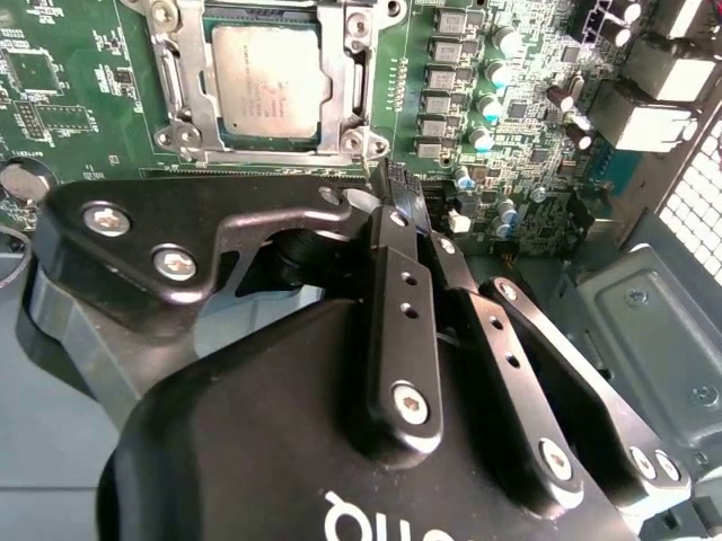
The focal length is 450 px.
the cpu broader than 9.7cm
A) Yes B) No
B) No
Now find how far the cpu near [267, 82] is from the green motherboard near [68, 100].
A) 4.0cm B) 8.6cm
B) 8.6cm
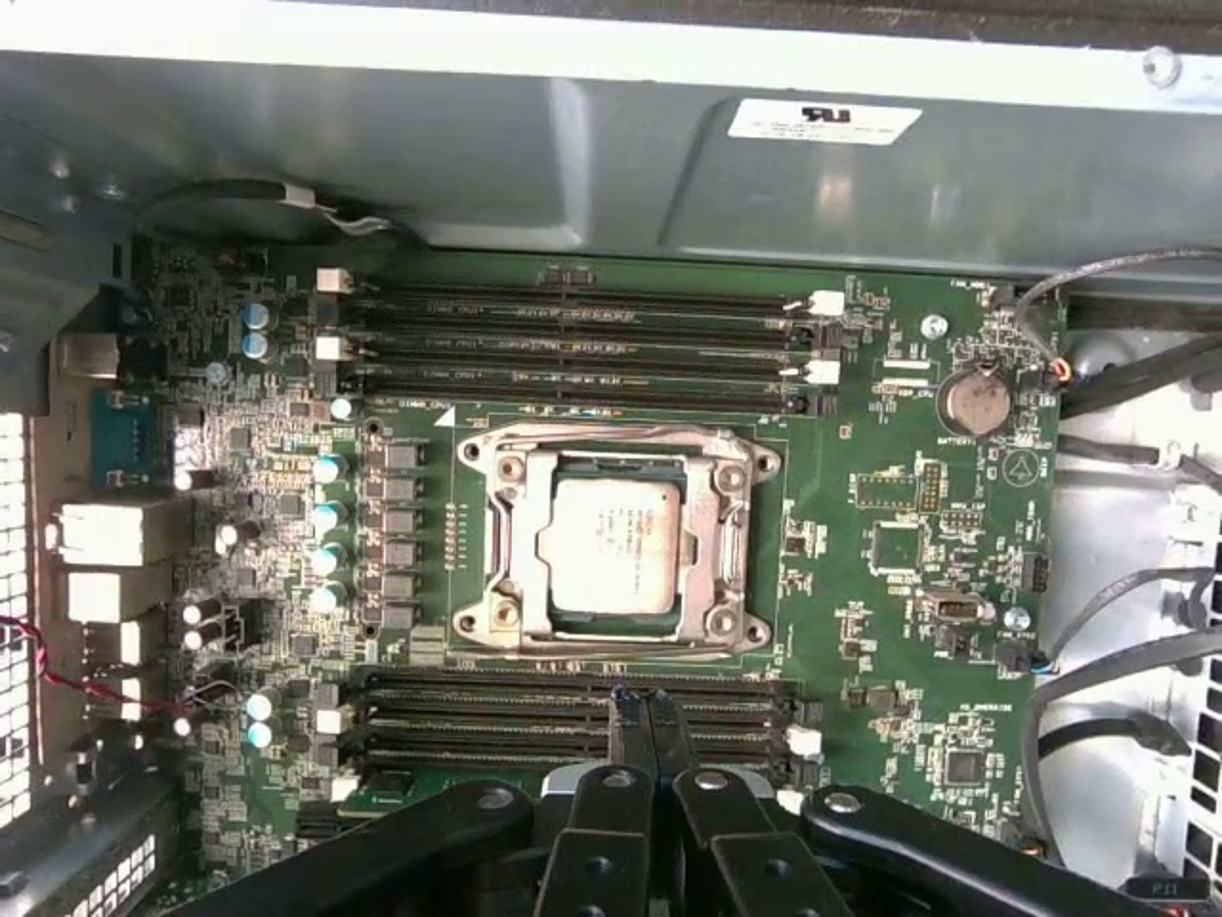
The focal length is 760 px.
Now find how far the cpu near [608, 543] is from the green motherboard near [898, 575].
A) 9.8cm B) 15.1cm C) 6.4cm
A) 9.8cm
